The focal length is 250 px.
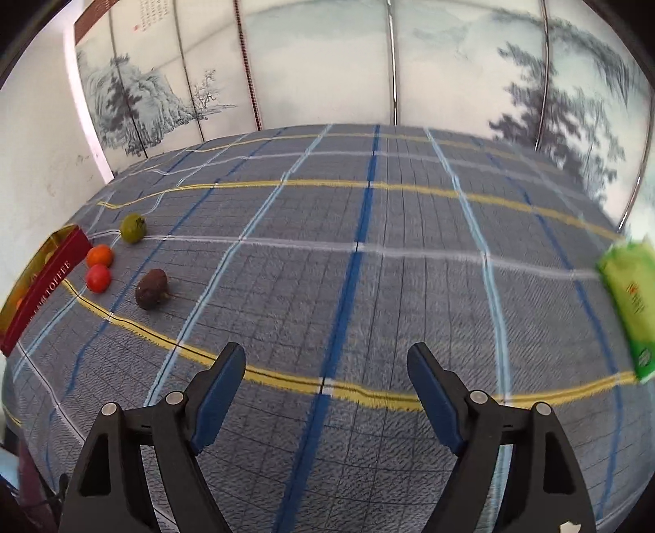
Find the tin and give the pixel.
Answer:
(45,283)

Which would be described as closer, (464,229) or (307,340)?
(307,340)

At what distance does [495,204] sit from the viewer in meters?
0.227

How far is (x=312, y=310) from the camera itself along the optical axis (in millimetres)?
158

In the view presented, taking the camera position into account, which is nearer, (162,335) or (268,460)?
(268,460)

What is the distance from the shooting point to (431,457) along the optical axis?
90 mm

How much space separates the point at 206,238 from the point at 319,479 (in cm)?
21.9

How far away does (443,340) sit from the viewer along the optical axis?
0.434 feet

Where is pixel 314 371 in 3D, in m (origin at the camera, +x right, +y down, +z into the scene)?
(-0.006, 0.050, 0.130)

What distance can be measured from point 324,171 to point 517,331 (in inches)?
10.81

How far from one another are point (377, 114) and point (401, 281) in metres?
0.776

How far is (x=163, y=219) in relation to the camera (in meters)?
0.271

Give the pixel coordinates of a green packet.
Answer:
(631,304)

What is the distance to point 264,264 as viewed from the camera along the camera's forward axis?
19.2cm

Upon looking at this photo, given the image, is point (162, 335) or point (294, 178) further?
point (294, 178)

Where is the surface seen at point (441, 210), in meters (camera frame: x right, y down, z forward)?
(0.113, -0.067, 0.223)

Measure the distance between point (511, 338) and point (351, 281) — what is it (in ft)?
0.379

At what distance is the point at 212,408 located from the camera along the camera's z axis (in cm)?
7.1

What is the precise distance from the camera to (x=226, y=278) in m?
0.186
